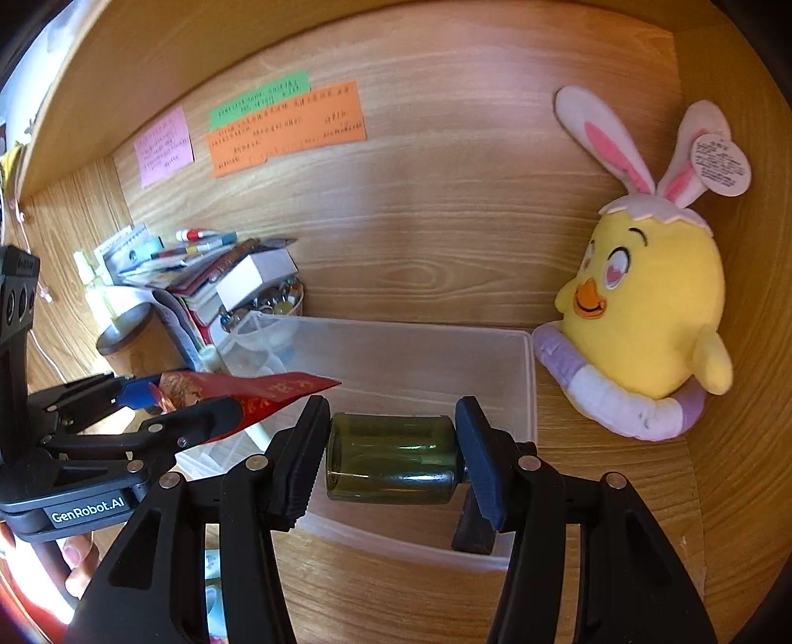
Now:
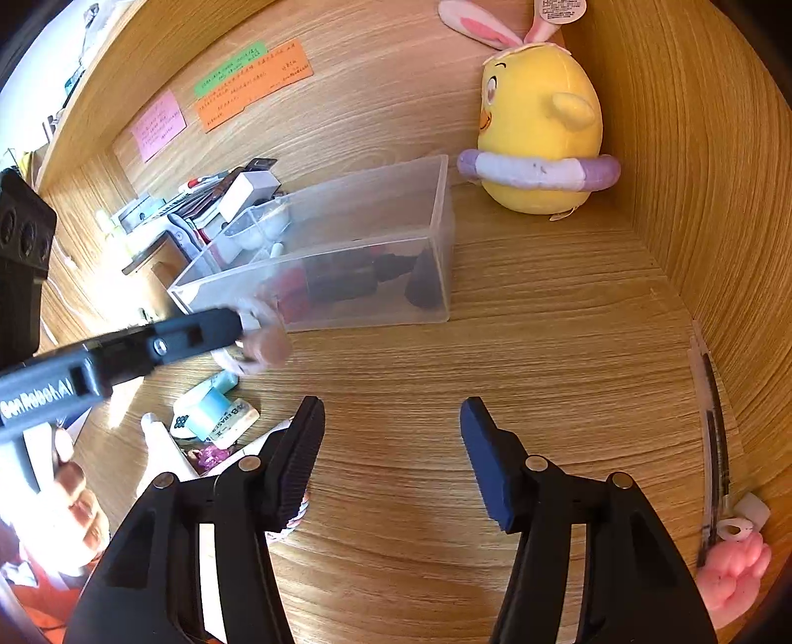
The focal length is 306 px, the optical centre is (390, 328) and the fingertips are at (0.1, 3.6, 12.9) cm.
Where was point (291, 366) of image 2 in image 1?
[305, 575]
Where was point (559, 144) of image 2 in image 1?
[669, 379]
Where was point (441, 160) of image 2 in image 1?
[525, 345]
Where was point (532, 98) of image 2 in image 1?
[667, 316]
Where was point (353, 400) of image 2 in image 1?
[377, 638]
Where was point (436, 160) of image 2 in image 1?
[517, 341]
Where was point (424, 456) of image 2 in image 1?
out of view
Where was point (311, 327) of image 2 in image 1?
[331, 536]
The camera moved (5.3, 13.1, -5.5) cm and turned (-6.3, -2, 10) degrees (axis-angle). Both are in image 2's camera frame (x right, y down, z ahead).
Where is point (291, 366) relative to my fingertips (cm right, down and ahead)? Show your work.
In image 1: (305, 575)
Lens distortion: too large to triangulate
Depth by eye ≈ 23.0 cm
Right of the camera ≈ -7.7 cm
Down from the camera ≈ 3.0 cm
Offset = (right, down, depth) - fingertips = (-7.7, 3.0, 23.0) - (0.1, 3.6, 12.9) = (-7.8, -0.6, 10.1) cm
Between the fingers? no
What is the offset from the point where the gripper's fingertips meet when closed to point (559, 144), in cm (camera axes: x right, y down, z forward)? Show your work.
In image 1: (669, 379)
Lens distortion: too large to triangulate
Depth by eye ≈ 18.2 cm
Right of the camera ≈ 13.3 cm
Down from the camera ≈ -14.4 cm
Offset = (right, down, depth) - fingertips = (13.3, -14.4, 18.2) - (0.1, 3.6, 12.9) = (13.2, -18.0, 5.3) cm
Between the fingers? no
